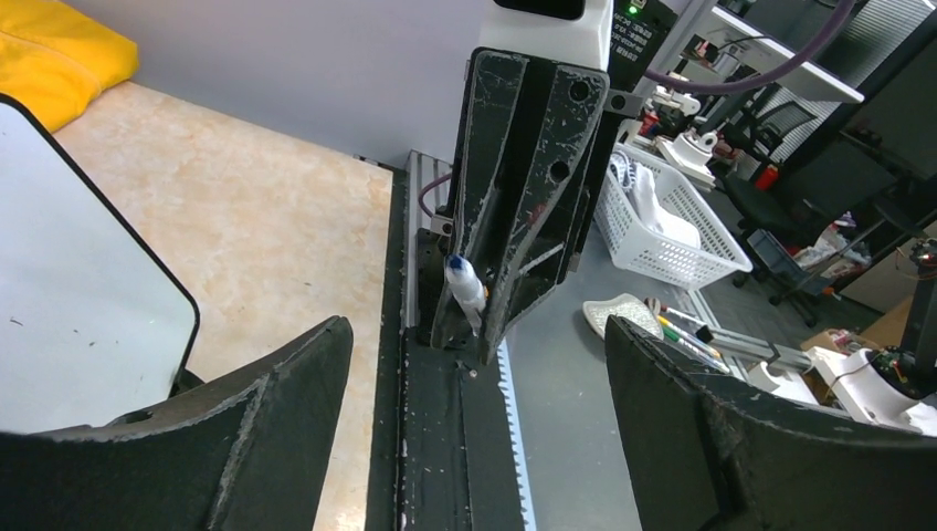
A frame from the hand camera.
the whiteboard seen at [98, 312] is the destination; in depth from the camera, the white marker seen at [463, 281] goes farther
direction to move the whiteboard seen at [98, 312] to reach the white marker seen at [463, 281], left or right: right
